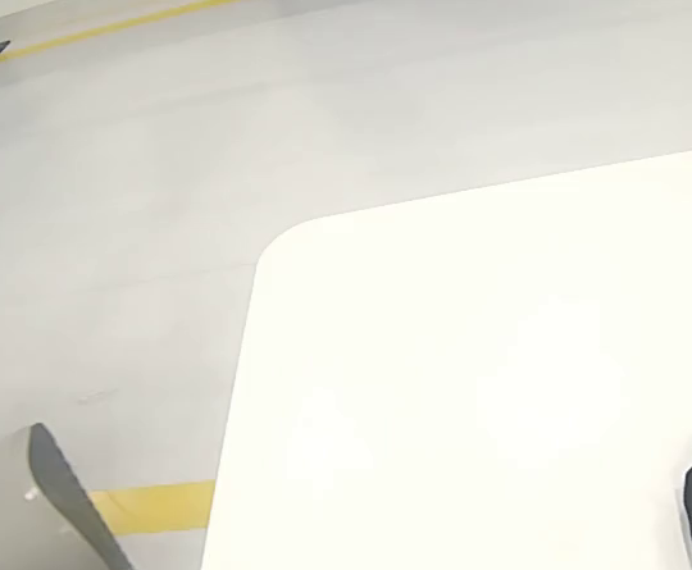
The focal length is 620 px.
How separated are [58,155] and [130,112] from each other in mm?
278

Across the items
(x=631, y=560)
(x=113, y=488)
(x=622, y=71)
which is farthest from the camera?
(x=622, y=71)

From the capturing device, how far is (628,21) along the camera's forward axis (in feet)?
6.43

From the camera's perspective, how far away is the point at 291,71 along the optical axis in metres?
2.27

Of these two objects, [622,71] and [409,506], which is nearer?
[409,506]

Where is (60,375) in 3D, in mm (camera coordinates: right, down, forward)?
(-623, 202, 1440)

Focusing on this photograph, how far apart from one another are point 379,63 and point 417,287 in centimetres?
182.8

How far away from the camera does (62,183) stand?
83.25 inches

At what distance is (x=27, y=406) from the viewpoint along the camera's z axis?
1.40 meters

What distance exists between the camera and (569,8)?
6.935ft

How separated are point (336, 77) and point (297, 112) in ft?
0.69

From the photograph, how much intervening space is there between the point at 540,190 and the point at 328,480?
0.29 m

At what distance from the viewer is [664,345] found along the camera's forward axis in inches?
13.95

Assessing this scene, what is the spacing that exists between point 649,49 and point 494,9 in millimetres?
598

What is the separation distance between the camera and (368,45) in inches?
89.48

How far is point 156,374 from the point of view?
134.9 cm

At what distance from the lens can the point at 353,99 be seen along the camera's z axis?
6.621ft

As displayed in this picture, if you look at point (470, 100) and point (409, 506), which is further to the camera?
point (470, 100)

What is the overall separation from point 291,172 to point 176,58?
1.07 meters

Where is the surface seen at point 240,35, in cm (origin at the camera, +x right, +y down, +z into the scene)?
(-37.8, -90.7, 262.6)

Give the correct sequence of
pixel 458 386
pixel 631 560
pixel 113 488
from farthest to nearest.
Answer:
pixel 113 488 → pixel 458 386 → pixel 631 560

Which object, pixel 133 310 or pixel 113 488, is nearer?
pixel 113 488

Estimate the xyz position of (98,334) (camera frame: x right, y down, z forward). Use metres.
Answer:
(-0.562, 0.119, 1.509)
